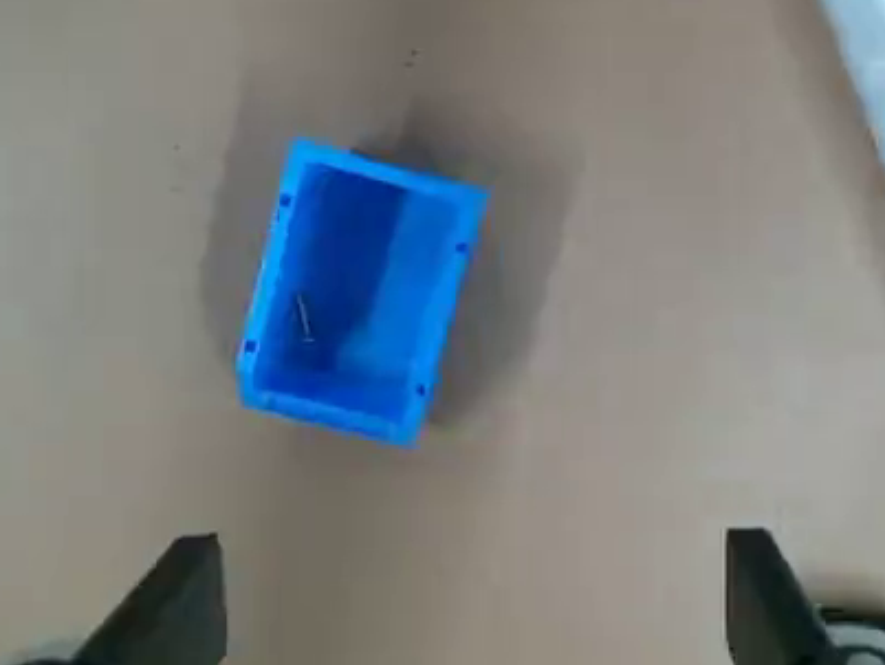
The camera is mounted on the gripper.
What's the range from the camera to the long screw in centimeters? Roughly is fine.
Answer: Looks like 56 centimetres.
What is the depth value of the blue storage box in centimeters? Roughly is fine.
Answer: It's about 57 centimetres away.
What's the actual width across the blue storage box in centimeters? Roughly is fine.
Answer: Around 11 centimetres across.
